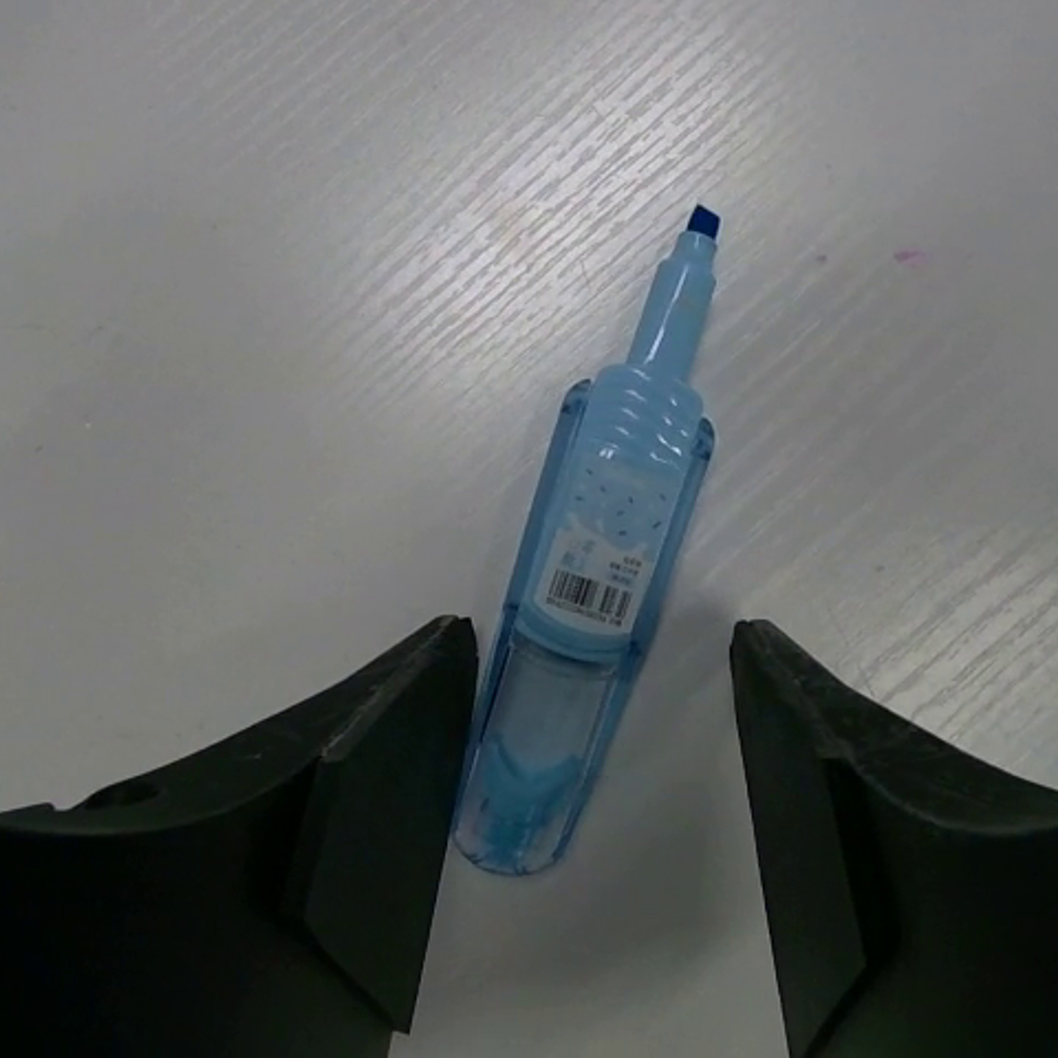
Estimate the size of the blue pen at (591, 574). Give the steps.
True size ≈ 12.0 cm
Opposite edges: (501, 872), (704, 207)
Size in the image = √((704 − 501)² + (872 − 207)²) = 695 px
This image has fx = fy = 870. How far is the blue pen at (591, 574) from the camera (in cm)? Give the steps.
Distance = focal length × true size / size in the image = 870 × 12.0 / 695 = 15.0 cm
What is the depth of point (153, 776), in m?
0.082
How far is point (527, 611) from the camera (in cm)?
13.9
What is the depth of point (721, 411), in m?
0.152
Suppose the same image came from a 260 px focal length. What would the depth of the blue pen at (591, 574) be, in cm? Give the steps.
Distance = focal length × true size / size in the image = 260 × 12.0 / 695 = 4.5 cm
